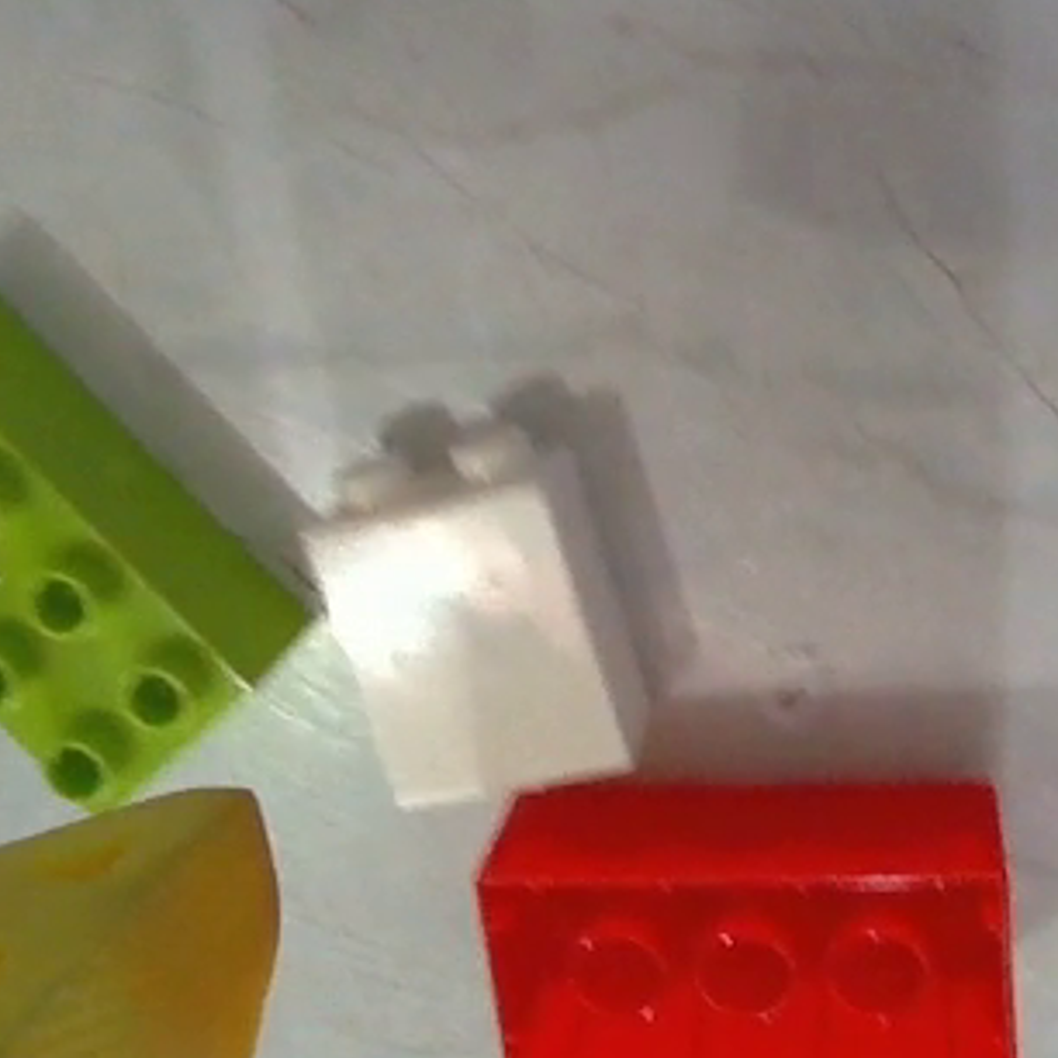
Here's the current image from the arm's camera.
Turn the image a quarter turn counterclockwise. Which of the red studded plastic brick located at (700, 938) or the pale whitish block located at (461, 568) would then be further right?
The red studded plastic brick
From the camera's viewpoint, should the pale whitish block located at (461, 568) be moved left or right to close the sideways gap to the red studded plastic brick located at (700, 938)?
Right
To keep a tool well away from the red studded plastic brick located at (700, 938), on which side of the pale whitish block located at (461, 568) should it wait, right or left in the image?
Left
